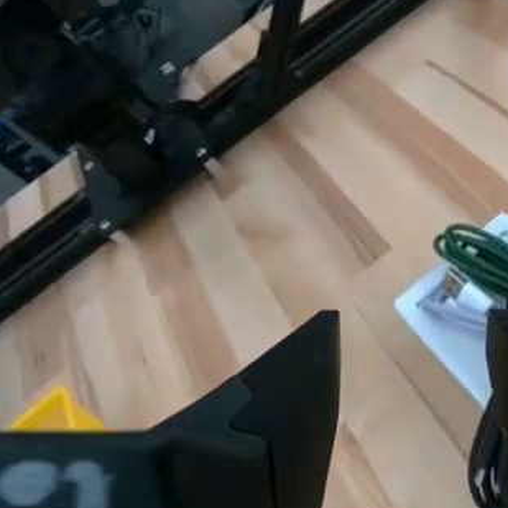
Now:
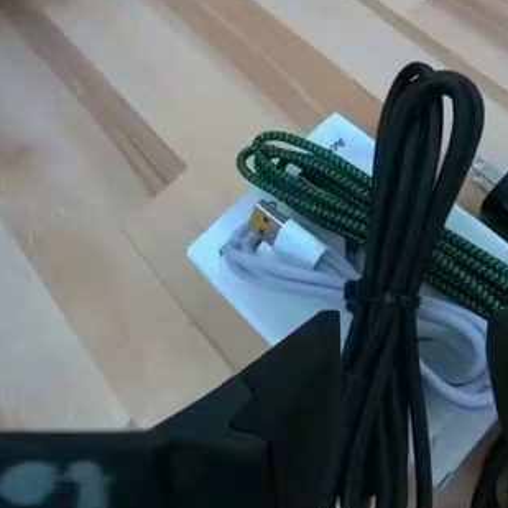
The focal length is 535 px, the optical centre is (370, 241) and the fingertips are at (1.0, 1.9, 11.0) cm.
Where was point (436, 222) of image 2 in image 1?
out of view
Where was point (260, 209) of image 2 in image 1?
[449, 274]
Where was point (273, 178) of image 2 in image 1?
[457, 255]
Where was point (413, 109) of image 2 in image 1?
out of view
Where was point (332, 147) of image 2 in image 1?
[500, 235]
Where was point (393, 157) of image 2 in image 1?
out of view
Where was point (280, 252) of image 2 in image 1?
[461, 304]
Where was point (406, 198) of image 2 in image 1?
out of view
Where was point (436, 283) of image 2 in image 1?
out of view
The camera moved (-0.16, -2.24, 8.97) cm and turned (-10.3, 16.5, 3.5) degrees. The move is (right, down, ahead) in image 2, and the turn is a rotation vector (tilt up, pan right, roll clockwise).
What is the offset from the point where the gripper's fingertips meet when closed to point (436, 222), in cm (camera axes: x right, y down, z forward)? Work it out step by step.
In image 1: out of view, so can't triangulate
Depth by eye ≈ 15.4 cm
Right of the camera = (x − centre x) × depth ÷ focal length = (436 − 370) × 15.4 ÷ 535 = 1.9 cm
Down from the camera = (y − centre y) × depth ÷ focal length = (222 − 241) × 15.4 ÷ 535 = -0.5 cm
From the fingertips = (right, down, depth) − fingertips = (1.9, -0.5, 15.4) − (1.0, 1.9, 11.0) = (0.9, -2.4, 4.4) cm
Between the fingers? no
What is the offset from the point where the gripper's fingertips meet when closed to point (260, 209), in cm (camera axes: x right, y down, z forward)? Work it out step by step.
In image 1: (449, 274)
Lens distortion: small
Without the rotation = (449, 274) rotated by (10.3, -16.5, -3.5) degrees = (292, 177)
Parallax in x = 292 − 260 = 32 px
Pixels from centre = 292 − 370 = -78 px
Depth = (focal length × move right − pixels from centre × move ahead) ÷ parallax = (535 × (-0.16) − (-78) × 8.97) ÷ 32 = (-85.6 − (-699.66)) ÷ 32 = 614.06 ÷ 32 = 19.2 cm
Right of the camera = (x − centre x) × depth ÷ focal length = (260 − 370) × 19.2 ÷ 535 = -3.9 cm
Down from the camera = (y − centre y) × depth ÷ focal length = (209 − 241) × 19.2 ÷ 535 = -1.1 cm
From the fingertips = (right, down, depth) − fingertips = (-3.9, -1.1, 19.2) − (1.0, 1.9, 11.0) = (-4.9, -3.0, 8.2) cm
Between the fingers? no
